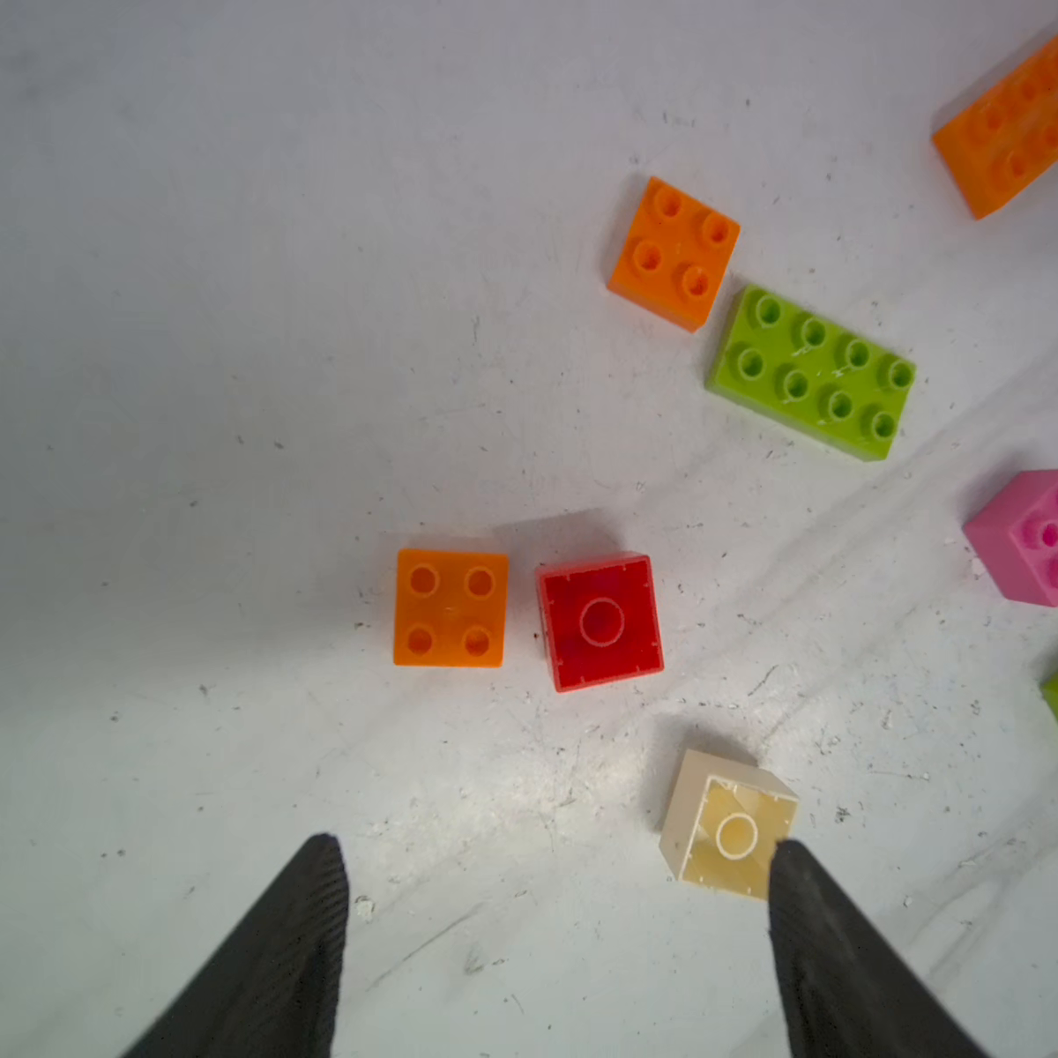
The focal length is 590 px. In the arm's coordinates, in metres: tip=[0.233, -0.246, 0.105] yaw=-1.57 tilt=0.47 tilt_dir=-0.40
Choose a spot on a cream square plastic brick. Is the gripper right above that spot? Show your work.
Cream square plastic brick: at (731, 802)
Spot straight below the gripper: (507, 693)
Error right in the picture ≈ 0.063 m
Error up in the picture ≈ -0.028 m
Picture right, in the arm's axes = (cos(yaw), sin(yaw)) = (cos(-1.57), sin(-1.57)) = (0.001, -1.000)
Picture up, in the arm's axes = (-sin(yaw), cos(yaw)) = (1.000, 0.001)
Move = error right × picture right + error up × picture up = 0.063 × (0.001, -1.000) + (-0.028) × (1.000, 0.001) = (-0.028, -0.063) m
Goal = tip + move = (0.233, -0.246) + (-0.028, -0.063) = (0.205, -0.309) m
Distance to move = √((-0.028)² + (-0.063)²) = 0.069 m
Lined up (within 0.02 m)? 0.069 ≥ 0.02, so no
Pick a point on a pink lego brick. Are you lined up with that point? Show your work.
Pink lego brick: at (1042, 538)
Spot straight below the gripper: (507, 693)
Error right in the picture ≈ 0.168 m
Error up in the picture ≈ 0.043 m
Picture right, in the arm's axes = (cos(yaw), sin(yaw)) = (cos(-1.57), sin(-1.57)) = (0.001, -1.000)
Picture up, in the arm's axes = (-sin(yaw), cos(yaw)) = (1.000, 0.001)
Move = error right × picture right + error up × picture up = 0.168 × (0.001, -1.000) + 0.043 × (1.000, 0.001) = (0.043, -0.168) m
Goal = tip + move = (0.233, -0.246) + (0.043, -0.168) = (0.276, -0.414) m
Distance to move = √(0.043² + (-0.168)²) = 0.173 m
Lined up (within 0.02 m)? 0.173 ≥ 0.02, so no
